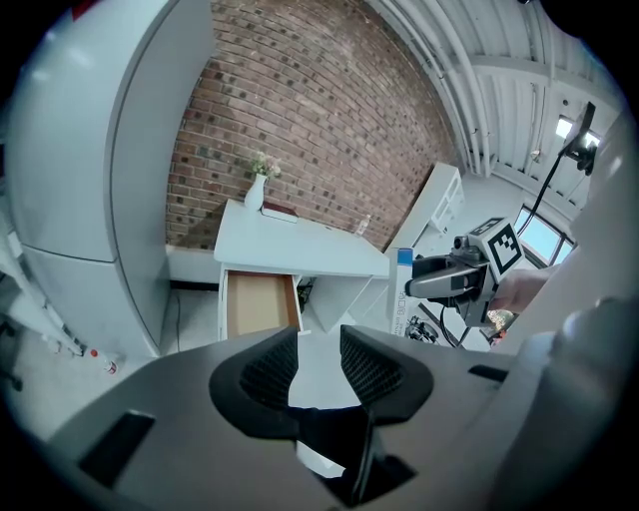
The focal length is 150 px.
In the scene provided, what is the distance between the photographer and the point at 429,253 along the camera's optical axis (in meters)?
2.171

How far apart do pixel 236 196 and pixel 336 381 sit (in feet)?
5.023

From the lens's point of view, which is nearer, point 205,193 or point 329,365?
point 205,193

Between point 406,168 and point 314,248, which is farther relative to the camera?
point 406,168

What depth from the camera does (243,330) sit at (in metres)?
0.552

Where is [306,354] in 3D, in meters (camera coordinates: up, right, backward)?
(-0.807, -0.122, -1.054)

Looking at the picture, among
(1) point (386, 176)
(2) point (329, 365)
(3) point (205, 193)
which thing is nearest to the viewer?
(3) point (205, 193)

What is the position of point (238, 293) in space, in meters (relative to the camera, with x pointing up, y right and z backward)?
(-0.188, -0.383, -0.627)

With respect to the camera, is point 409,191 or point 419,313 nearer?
point 409,191

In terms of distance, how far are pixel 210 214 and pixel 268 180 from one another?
0.454 m

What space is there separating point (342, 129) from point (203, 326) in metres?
1.755

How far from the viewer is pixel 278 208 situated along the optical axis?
3.173ft

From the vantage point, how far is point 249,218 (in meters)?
0.761

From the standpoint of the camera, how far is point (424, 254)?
7.217 ft

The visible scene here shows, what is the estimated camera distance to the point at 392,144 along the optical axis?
114.8 centimetres

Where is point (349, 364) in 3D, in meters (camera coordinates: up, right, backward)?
(-0.081, 0.021, -0.094)

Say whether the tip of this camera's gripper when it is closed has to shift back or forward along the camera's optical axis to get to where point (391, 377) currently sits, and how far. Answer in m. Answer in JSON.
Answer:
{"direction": "back", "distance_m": 0.053}

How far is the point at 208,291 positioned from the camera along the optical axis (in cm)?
108.7

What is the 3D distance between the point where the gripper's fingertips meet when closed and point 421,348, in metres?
0.065

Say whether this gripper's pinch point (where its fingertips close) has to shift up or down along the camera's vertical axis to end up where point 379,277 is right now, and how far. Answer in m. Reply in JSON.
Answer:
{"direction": "down", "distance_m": 0.128}

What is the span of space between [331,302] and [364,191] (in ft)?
3.545

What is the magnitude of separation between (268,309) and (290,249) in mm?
309

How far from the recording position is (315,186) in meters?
1.098

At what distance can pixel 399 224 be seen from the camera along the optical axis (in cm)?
189.0

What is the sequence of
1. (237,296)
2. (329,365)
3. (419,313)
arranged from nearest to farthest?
(237,296) → (329,365) → (419,313)

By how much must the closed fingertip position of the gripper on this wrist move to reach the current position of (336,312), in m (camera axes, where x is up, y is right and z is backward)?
(-0.461, 0.125, -1.125)

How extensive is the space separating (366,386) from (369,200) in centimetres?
155.5
